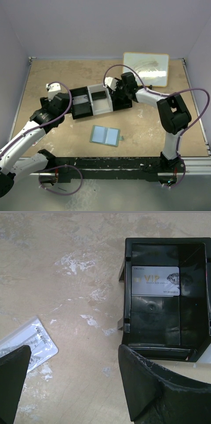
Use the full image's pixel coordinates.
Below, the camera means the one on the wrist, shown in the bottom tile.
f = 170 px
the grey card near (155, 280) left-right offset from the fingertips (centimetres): right by 14.2
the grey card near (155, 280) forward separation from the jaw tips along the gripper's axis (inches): 7.0
